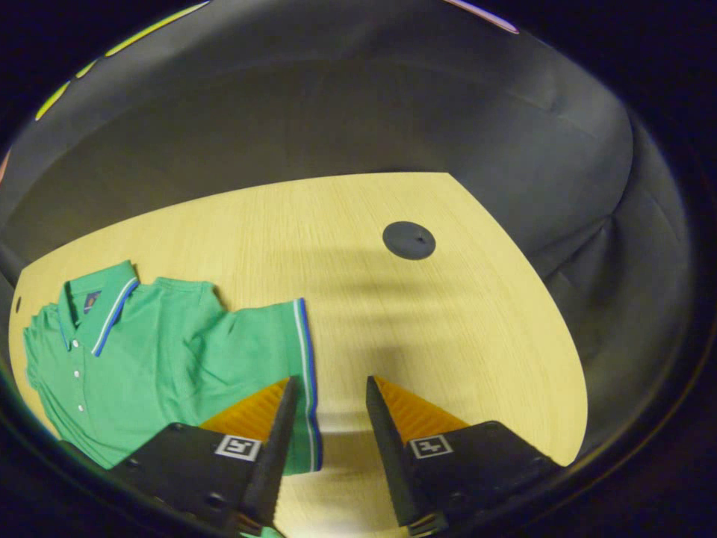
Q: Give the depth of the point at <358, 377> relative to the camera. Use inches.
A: Looks like 5.7 inches.
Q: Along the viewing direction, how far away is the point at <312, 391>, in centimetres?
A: Somewhere near 13.6 centimetres.
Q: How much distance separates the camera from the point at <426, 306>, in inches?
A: 7.2 inches.
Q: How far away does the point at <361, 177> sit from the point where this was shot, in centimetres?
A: It's 29.6 centimetres away.
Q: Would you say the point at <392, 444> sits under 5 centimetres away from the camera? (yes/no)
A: no
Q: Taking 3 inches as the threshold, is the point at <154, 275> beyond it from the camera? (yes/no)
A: yes
